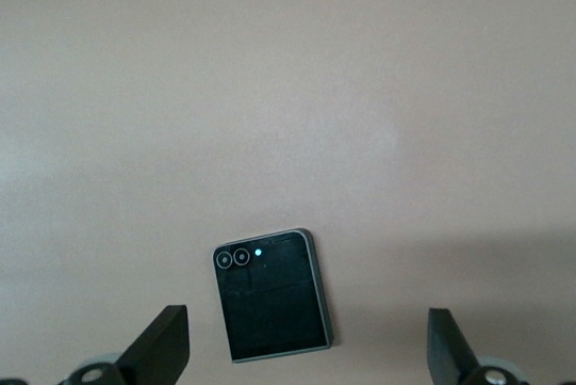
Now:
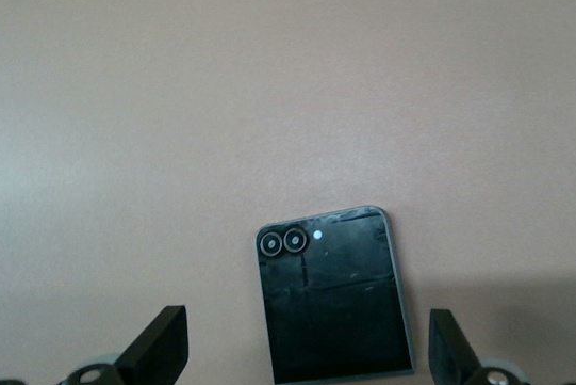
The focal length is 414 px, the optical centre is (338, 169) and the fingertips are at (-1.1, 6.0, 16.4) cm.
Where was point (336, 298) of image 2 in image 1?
[273, 297]
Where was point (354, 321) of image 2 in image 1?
[286, 313]
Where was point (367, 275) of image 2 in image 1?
[294, 281]
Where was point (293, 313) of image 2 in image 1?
[242, 309]
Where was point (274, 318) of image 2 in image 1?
[229, 313]
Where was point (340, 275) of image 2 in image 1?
[275, 281]
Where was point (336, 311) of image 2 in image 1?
[274, 307]
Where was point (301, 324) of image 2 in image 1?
[249, 317]
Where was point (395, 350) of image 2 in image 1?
[316, 332]
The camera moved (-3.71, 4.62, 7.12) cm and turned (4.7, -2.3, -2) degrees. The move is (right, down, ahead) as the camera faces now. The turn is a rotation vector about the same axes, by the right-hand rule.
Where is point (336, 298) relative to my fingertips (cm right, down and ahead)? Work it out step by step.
Same point in image 1: (273, 297)
Lens distortion: small
With the camera's turn undone = (273, 297) rotated by (-4.7, 2.3, 2) degrees = (283, 332)
Parallax in x = 283 - 336 = -53 px
Pixels from centre = 283 - 338 = -55 px
Depth = (focal length · move right - pixels from centre · move ahead) / parallax = (414 · (-3.71) - (-55) · 7.12) / (-53) = (-1535.94 - (-391.6)) / (-53) = -1144.34 / (-53) = 21.6 cm
Right of the camera = (x - centre x) · depth / focal length = (336 - 338) · 21.6 / 414 = -0.1 cm
Down from the camera = (y - centre y) · depth / focal length = (298 - 169) · 21.6 / 414 = 6.7 cm
Offset = (right, down, depth) - fingertips = (-0.1, 6.7, 21.6) - (-1.1, 6.0, 16.4) = (1.0, 0.7, 5.2) cm
Between the fingers? no
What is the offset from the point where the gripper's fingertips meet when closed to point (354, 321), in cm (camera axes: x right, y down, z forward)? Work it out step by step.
Same point in image 1: (286, 313)
Lens distortion: small
With the camera's turn undone = (286, 313) rotated by (-4.7, 2.3, 2) degrees = (296, 350)
Parallax in x = 296 - 354 = -58 px
Pixels from centre = 296 - 338 = -42 px
Depth = (focal length · move right - pixels from centre · move ahead) / parallax = (414 · (-3.71) - (-42) · 7.12) / (-58) = (-1535.94 - (-299.04)) / (-58) = -1236.9 / (-58) = 21.3 cm
Right of the camera = (x - centre x) · depth / focal length = (354 - 338) · 21.3 / 414 = 0.8 cm
Down from the camera = (y - centre y) · depth / focal length = (321 - 169) · 21.3 / 414 = 7.8 cm
Offset = (right, down, depth) - fingertips = (0.8, 7.8, 21.3) - (-1.1, 6.0, 16.4) = (1.9, 1.8, 4.9) cm
Between the fingers? no
